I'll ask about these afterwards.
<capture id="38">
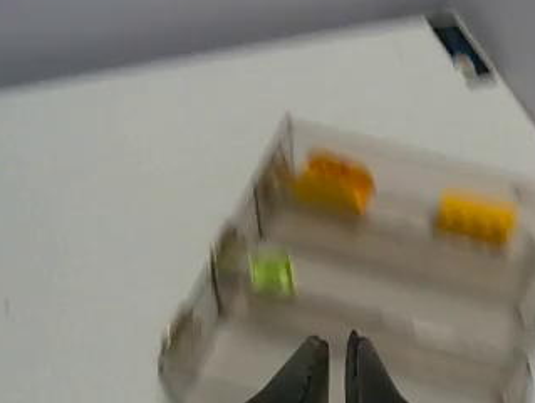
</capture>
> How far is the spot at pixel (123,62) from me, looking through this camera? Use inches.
29.7in
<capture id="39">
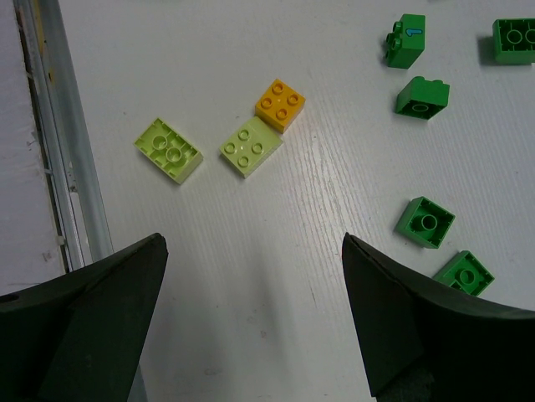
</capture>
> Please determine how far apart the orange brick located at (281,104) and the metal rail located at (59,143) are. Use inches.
8.4in
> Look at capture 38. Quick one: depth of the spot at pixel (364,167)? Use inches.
23.3in
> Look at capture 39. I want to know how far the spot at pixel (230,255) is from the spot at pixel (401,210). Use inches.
6.1in
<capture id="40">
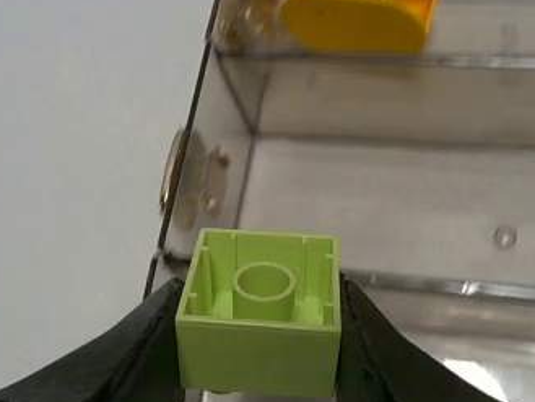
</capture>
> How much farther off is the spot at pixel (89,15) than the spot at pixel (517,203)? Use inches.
3.6in
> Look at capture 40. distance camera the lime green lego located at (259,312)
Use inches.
5.2in
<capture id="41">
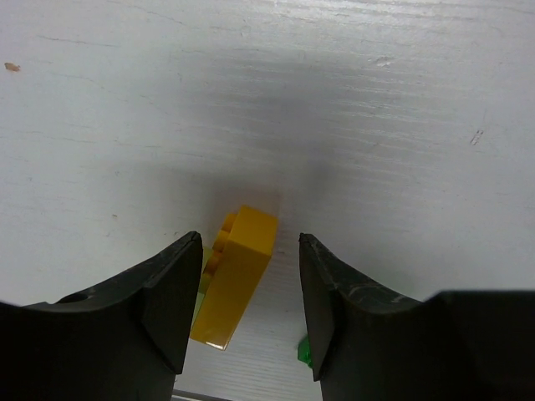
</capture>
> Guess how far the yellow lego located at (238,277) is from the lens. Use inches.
5.5in
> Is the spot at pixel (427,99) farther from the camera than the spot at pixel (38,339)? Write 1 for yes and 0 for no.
1
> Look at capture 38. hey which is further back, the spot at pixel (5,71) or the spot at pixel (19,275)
the spot at pixel (5,71)
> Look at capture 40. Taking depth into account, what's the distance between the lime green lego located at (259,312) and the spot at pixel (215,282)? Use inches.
0.7in
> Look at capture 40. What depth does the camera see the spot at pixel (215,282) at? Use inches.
5.8in
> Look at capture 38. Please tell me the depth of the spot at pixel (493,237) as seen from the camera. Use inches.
20.7in
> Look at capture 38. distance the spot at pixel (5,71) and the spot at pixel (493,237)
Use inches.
20.4in
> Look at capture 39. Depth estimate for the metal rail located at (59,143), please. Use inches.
12.1in
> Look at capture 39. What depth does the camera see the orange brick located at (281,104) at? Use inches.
11.0in
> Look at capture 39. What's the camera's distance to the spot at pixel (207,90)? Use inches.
11.8in
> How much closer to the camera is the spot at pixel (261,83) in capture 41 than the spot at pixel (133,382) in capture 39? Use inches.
5.4in
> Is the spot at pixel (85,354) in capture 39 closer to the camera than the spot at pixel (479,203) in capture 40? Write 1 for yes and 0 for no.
1
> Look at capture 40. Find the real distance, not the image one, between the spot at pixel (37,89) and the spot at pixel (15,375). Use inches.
5.7in
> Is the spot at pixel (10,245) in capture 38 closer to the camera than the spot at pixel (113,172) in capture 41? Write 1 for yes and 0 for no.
0
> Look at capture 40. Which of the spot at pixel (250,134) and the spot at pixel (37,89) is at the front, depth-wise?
the spot at pixel (250,134)
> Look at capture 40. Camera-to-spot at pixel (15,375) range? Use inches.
10.5in
